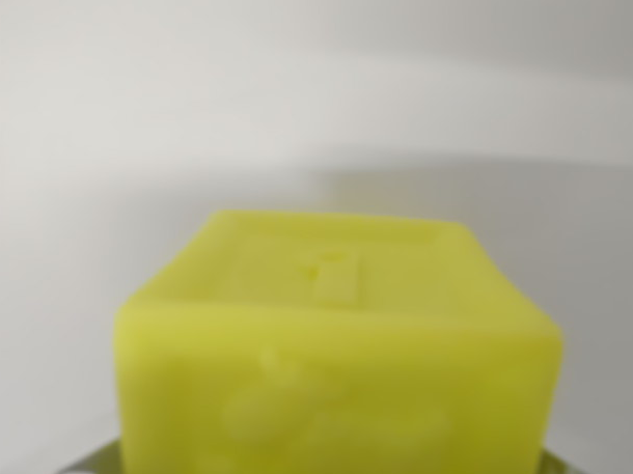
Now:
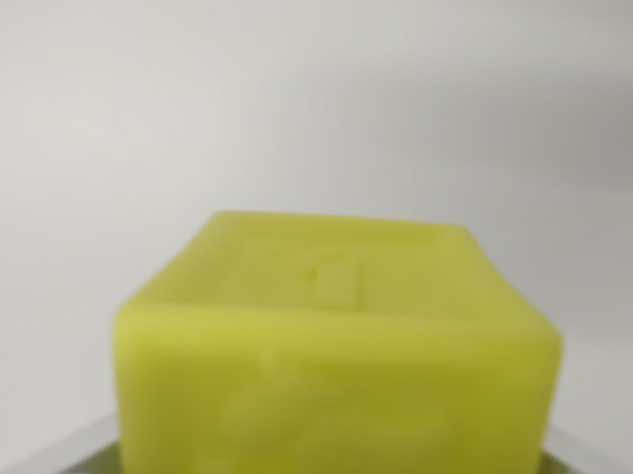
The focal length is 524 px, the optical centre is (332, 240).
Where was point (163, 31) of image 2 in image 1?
out of view
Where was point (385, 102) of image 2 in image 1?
[455, 122]
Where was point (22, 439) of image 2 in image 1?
out of view
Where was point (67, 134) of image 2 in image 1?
out of view
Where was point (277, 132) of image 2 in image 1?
[193, 194]
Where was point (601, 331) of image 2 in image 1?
out of view
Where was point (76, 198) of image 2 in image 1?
out of view
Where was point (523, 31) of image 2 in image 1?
out of view
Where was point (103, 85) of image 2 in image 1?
out of view
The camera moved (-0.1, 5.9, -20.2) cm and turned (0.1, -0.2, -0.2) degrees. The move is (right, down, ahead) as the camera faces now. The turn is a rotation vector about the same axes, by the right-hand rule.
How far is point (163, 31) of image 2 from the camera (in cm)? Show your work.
Match in image 1: out of view, so can't triangulate
Depth ≈ 32.8 cm
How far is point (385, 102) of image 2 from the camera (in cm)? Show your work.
Match in image 1: (455, 122)
Lens distortion: small
With the camera's turn undone = (455, 122) rotated by (-0.1, 0.2, 0.2) degrees = (457, 123)
Disparity in x = 457 - 385 = 72 px
Pixels from centre = 457 - 332 = 125 px
Depth = (focal length × move right - pixels from centre × move ahead) / disparity = (524 × (-0.1) - 125 × (-20.2)) / 72 = (-52.4 - (-2525)) / 72 = 2472.6 / 72 = 34.3 cm
